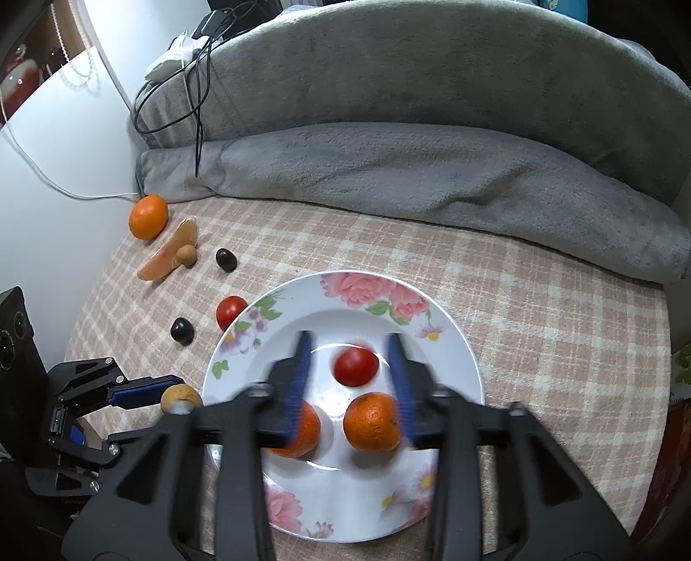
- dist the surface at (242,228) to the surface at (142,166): 324 mm.
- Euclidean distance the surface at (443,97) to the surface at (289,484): 307 mm.
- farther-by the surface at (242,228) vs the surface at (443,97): 113 mm.
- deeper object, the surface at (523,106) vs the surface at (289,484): The surface at (523,106).
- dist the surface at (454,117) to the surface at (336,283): 175 mm.
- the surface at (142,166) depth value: 372 mm.
